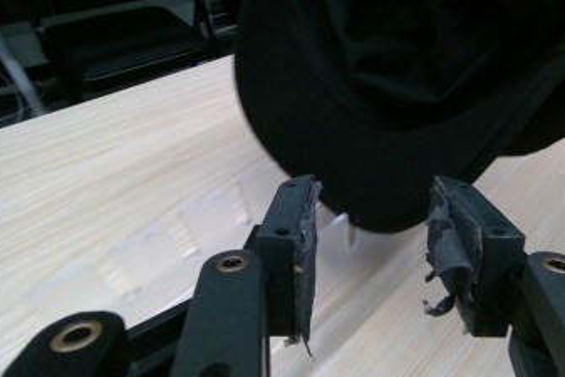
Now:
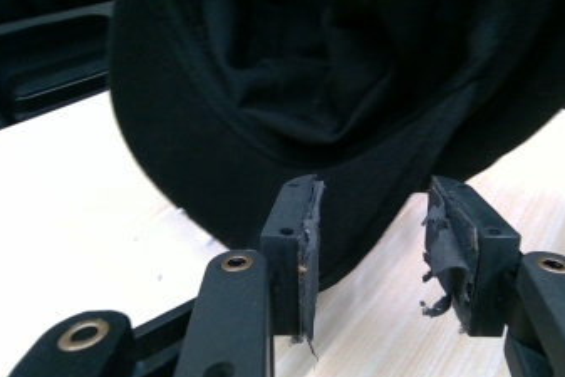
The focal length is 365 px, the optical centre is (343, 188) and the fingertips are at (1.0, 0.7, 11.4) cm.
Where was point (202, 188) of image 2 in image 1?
[299, 146]
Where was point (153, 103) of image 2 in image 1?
[268, 65]
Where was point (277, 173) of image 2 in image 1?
[370, 136]
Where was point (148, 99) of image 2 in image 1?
[265, 62]
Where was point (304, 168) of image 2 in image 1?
[398, 131]
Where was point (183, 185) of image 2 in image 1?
[284, 142]
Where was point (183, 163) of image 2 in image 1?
[285, 120]
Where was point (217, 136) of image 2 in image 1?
[318, 102]
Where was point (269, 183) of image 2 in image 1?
[363, 144]
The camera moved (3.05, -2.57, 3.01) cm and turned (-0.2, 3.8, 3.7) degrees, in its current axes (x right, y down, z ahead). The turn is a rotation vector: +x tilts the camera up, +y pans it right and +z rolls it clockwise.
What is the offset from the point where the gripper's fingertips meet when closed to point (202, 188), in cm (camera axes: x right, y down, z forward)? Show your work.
Same point in image 1: (299, 146)
Lens distortion: small
Without the rotation = (299, 146) rotated by (0.2, -3.8, -3.7) degrees = (271, 148)
Disparity in x = 271 - 202 = 69 px
Pixels from centre = 271 - 343 = -72 px
Depth = (focal length * move right - pixels from centre * move ahead) / disparity = (365 * 3.05 - (-72) * 3.01) / 69 = (1113.25 - (-216.72)) / 69 = 1329.97 / 69 = 19.3 cm
Right of the camera = (x - centre x) * depth / focal length = (202 - 343) * 19.3 / 365 = -7.5 cm
Down from the camera = (y - centre y) * depth / focal length = (188 - 188) * 19.3 / 365 = 0.0 cm
From the fingertips = (right, down, depth) - fingertips = (-7.5, 0.0, 19.3) - (1.0, 0.7, 11.4) = (-8.5, -0.7, 7.9) cm
If I closed now, would that point be between the fingertips? no
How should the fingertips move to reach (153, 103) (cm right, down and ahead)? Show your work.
Same point in image 1: (268, 65)
Lens distortion: small
Without the rotation = (268, 65) rotated by (0.2, -3.8, -3.7) degrees = (234, 67)
Disparity in x = 234 - 153 = 81 px
Pixels from centre = 234 - 343 = -109 px
Depth = (focal length * move right - pixels from centre * move ahead) / disparity = (365 * 3.05 - (-109) * 3.01) / 81 = (1113.25 - (-328.09)) / 81 = 1441.34 / 81 = 17.8 cm
Right of the camera = (x - centre x) * depth / focal length = (153 - 343) * 17.8 / 365 = -9.3 cm
Down from the camera = (y - centre y) * depth / focal length = (103 - 188) * 17.8 / 365 = -4.1 cm
From the fingertips = (right, down, depth) - fingertips = (-9.3, -4.1, 17.8) - (1.0, 0.7, 11.4) = (-10.3, -4.8, 6.4) cm
If I closed now, would that point be between the fingertips? no
